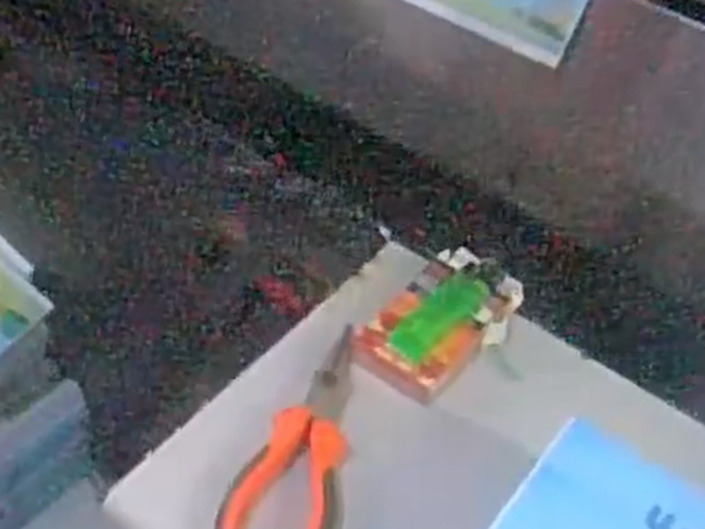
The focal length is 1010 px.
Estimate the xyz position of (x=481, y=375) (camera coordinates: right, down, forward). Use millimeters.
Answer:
(72, 62, 570)

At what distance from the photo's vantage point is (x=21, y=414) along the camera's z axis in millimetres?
1070

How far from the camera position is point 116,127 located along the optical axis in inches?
40.49

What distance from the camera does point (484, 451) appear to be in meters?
0.541

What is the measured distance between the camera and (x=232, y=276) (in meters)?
0.984

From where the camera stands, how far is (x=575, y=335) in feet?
2.292

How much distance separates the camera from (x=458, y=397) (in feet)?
1.832

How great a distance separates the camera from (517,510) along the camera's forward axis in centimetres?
44.6

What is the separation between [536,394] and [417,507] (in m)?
0.103

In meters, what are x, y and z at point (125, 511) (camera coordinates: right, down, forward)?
(-0.114, 0.124, 0.500)

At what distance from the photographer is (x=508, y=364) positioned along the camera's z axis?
0.576 metres

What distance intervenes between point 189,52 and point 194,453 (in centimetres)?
53.4

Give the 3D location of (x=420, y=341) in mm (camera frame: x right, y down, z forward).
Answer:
(37, 42, 562)

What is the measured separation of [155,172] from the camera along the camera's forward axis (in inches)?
40.37
